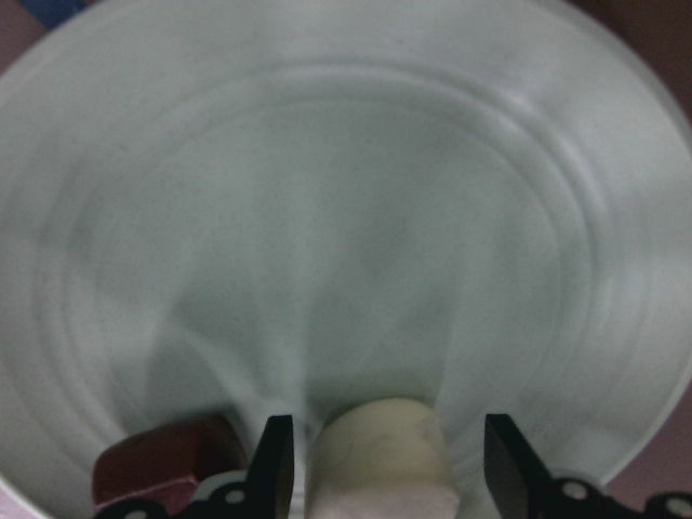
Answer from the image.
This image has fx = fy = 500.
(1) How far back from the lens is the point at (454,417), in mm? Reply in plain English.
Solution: Approximately 175 millimetres.
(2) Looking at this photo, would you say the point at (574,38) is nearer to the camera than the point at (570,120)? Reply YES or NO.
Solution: YES.
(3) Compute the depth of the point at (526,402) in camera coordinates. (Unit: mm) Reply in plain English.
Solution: Approximately 172 millimetres.
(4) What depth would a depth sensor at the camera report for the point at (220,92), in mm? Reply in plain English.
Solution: 111 millimetres.
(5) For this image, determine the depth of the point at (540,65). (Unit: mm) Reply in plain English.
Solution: The point at (540,65) sits about 102 millimetres away.
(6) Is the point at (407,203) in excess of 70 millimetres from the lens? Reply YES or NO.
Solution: YES.
